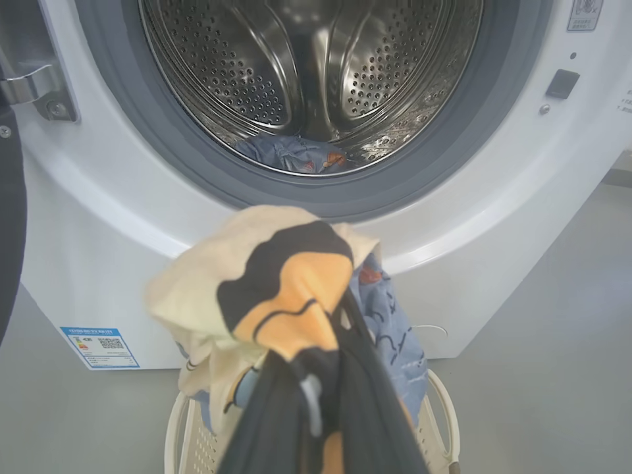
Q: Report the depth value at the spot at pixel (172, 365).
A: approximately 463 mm
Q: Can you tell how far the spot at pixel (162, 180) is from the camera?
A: approximately 280 mm
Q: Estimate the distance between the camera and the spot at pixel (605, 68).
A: approximately 235 mm
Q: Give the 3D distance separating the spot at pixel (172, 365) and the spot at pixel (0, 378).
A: approximately 242 mm
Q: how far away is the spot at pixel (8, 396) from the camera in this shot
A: approximately 432 mm
